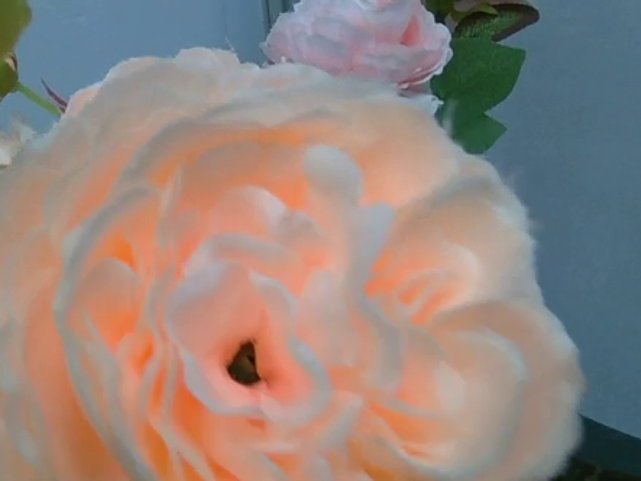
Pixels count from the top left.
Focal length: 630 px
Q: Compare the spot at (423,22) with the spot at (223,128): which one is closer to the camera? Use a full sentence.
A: Of the spot at (423,22) and the spot at (223,128), the shallower in depth is the spot at (223,128).
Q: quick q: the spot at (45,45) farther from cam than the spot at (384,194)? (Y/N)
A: Y.
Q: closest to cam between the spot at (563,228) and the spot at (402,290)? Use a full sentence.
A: The nearer to the camera, of the spot at (563,228) and the spot at (402,290), is the spot at (402,290).
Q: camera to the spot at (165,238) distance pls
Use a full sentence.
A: The camera sees the spot at (165,238) at a depth of 6.3 cm.
